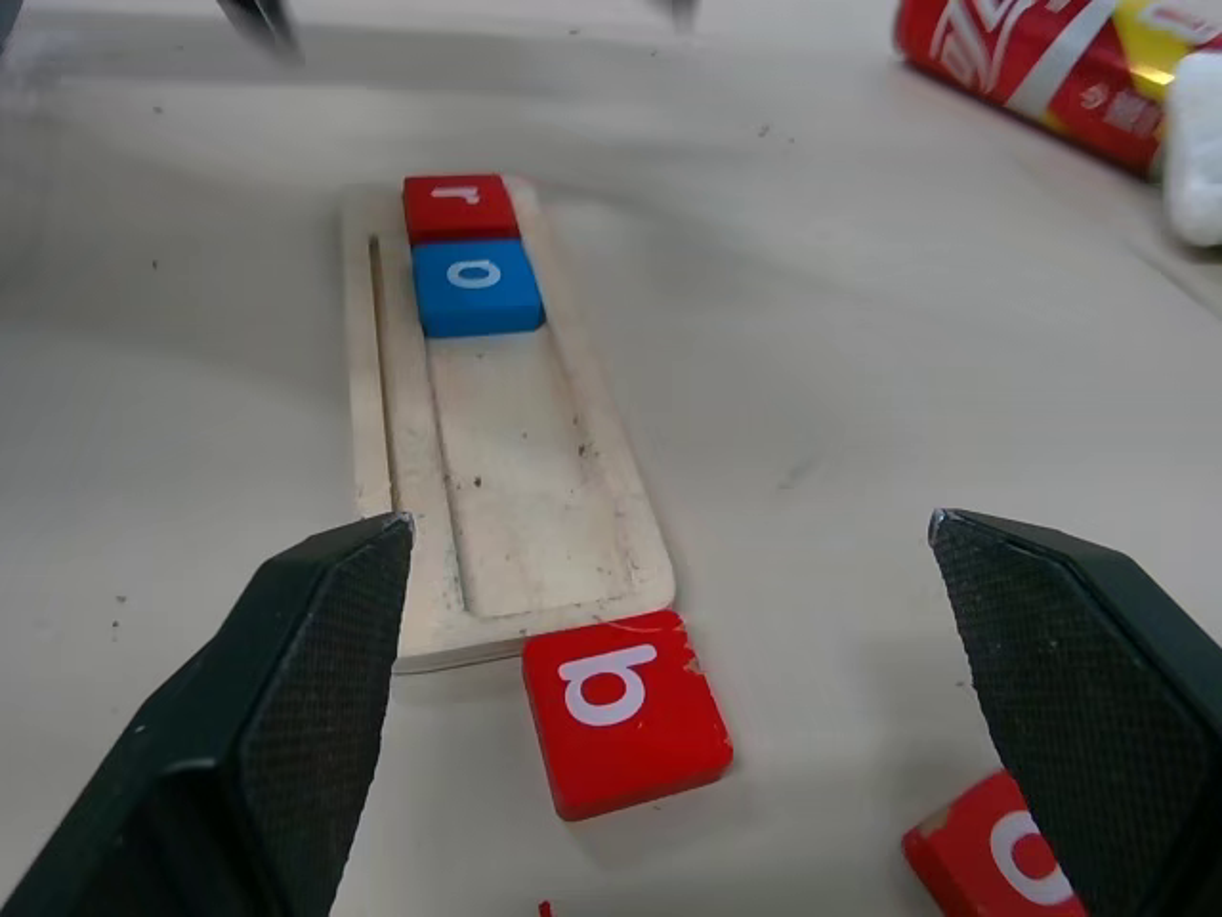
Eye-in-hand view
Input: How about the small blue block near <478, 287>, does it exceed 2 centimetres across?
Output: yes
